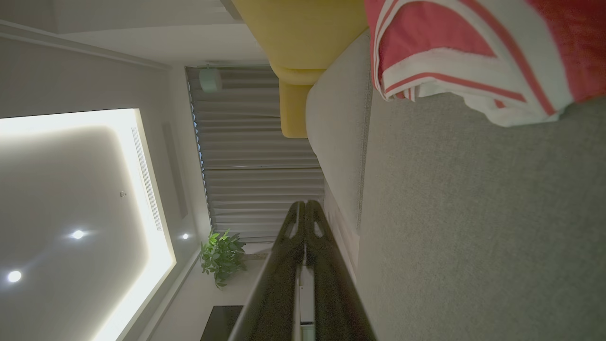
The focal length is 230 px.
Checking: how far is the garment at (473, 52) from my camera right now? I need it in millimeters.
Approximately 116 mm.

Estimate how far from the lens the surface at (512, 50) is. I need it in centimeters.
9.5 cm from the camera.

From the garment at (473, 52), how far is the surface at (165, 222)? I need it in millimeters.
~3830 mm

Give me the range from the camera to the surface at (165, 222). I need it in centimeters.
Roughly 330.7 cm from the viewpoint.

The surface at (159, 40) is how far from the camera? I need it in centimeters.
Depth: 184.4 cm.

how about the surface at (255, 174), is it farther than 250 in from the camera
no

